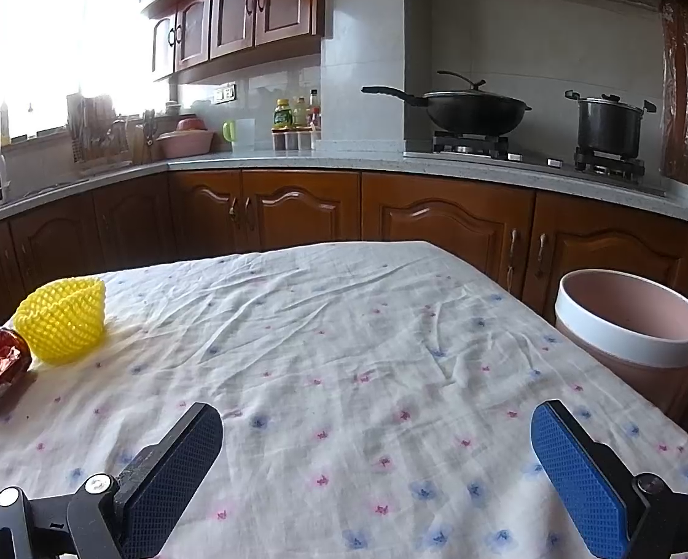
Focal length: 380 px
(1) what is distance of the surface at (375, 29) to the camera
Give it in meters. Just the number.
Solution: 1.093
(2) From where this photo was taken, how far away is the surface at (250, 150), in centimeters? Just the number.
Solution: 167.2
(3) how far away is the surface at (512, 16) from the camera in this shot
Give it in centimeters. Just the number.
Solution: 102.8
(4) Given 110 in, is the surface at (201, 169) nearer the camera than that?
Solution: Yes.
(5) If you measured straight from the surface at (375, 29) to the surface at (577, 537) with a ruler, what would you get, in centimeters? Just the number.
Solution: 137.8
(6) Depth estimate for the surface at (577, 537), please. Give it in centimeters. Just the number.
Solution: 13.3
